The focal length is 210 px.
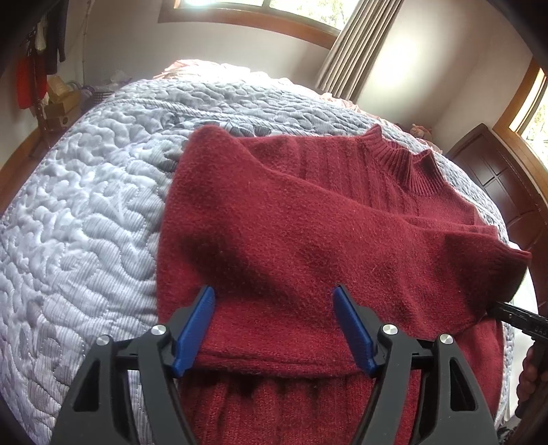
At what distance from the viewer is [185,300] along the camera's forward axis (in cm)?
10.4

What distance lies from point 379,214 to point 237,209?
12.8cm

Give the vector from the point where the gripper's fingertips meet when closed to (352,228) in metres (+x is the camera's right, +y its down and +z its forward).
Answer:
(0.062, -0.038, 0.027)

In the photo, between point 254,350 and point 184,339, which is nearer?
point 184,339

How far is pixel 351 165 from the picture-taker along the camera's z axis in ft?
0.688

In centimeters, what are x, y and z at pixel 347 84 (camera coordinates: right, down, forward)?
(55.0, -111.3, 121.4)

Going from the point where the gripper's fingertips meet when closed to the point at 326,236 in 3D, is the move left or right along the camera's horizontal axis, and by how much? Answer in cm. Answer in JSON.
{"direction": "right", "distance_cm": 3.8}

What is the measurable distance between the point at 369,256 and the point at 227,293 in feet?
0.347

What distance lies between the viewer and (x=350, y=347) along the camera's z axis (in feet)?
0.269

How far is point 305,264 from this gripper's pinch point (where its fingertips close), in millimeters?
25

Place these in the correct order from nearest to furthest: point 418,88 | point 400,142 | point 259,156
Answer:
point 259,156, point 400,142, point 418,88

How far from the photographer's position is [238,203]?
134 millimetres

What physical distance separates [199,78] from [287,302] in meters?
1.048

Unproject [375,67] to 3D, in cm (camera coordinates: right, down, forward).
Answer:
(75.8, -123.1, 106.7)

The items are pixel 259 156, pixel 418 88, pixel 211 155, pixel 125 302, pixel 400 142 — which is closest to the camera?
pixel 125 302

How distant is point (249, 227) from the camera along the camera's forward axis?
5.13 inches

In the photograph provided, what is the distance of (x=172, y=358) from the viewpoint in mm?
60

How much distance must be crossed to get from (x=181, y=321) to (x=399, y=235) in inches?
7.11

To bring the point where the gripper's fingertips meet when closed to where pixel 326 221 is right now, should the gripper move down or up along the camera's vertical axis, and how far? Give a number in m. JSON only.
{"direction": "up", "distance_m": 0.043}

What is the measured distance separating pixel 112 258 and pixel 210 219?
69 mm

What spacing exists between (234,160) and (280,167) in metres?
0.050

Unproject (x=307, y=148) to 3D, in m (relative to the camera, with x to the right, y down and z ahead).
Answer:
(0.034, -0.087, 0.203)

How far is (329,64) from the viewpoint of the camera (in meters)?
1.101

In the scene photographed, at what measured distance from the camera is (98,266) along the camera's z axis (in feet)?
0.304

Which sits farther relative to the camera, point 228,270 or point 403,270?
point 403,270

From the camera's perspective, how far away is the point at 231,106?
24.0 cm

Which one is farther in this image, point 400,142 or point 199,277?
point 400,142
